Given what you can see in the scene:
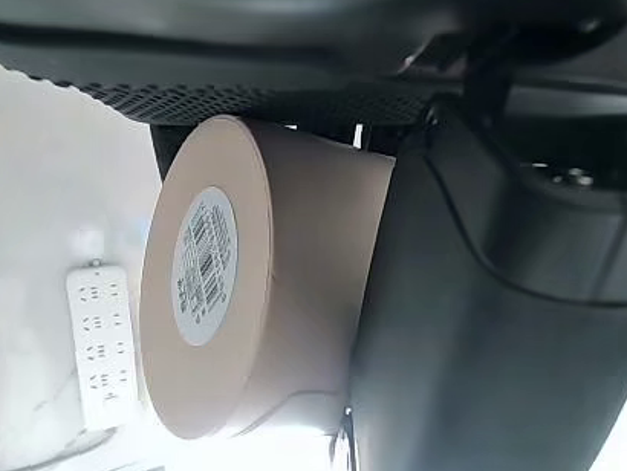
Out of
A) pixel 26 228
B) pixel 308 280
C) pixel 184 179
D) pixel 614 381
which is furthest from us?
pixel 26 228

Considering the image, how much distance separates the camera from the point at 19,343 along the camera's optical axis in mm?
567

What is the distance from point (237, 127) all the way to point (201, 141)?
1.5 centimetres

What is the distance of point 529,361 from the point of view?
62 millimetres

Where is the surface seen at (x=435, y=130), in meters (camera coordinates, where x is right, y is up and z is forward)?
(0.017, 0.015, 0.064)

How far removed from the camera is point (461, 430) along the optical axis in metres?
0.07

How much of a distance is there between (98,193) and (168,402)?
55.6 cm

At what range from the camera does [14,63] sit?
0.06 meters

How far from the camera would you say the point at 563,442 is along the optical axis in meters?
0.07

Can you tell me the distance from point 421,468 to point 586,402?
0.084 feet

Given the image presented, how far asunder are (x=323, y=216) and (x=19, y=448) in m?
0.68

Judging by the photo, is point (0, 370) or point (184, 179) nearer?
point (184, 179)

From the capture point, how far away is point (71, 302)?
585 millimetres

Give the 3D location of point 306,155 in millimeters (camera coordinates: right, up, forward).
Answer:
(-1, 17, 93)

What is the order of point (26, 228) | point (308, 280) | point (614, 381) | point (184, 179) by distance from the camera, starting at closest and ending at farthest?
point (614, 381)
point (308, 280)
point (184, 179)
point (26, 228)

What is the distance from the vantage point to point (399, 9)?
0.05 metres

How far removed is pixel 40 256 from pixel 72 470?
0.29 m

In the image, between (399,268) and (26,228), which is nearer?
(399,268)

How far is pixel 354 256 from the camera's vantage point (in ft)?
0.29

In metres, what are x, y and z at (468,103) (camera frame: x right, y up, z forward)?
(0.020, 0.017, 0.061)

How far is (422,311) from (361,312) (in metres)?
0.02

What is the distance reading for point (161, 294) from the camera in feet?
0.38
